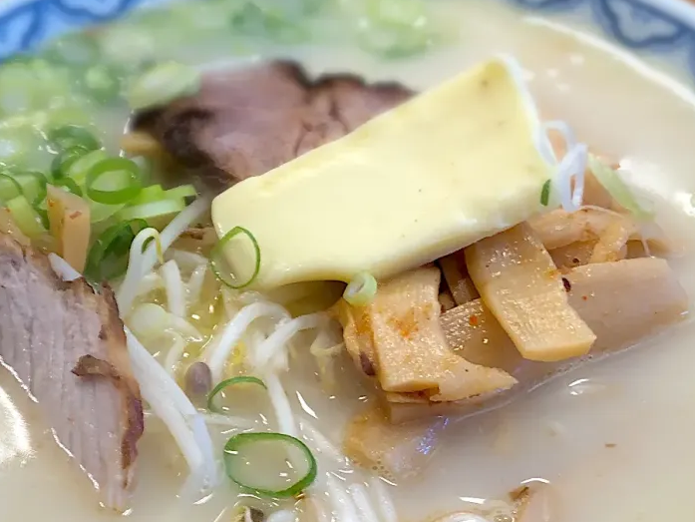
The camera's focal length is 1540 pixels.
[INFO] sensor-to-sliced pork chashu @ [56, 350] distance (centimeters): 31
